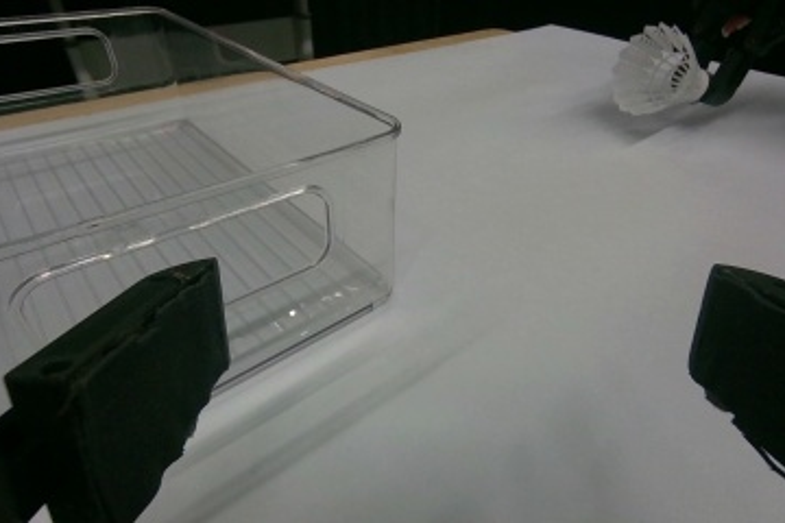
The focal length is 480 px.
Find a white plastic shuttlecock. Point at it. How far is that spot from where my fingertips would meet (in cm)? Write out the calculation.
Where the fingertips would meet: at (454, 293), depth: about 11.4 cm
White plastic shuttlecock: at (659, 77), depth: about 35.5 cm
Forward = object depth - fingertip depth = 35.5 - 11.4 = 24.1 cm
Right of the fingertips: about 17.6 cm
Down from the fingertips: about -14.7 cm
Total distance = sqrt(forward^2 + right^2 + down^2) = sqrt(24.1^2 + 17.6^2 + (-14.7)^2) = 33.3 cm
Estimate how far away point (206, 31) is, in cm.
26.0
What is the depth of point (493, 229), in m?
0.257
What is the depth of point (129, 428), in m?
0.061
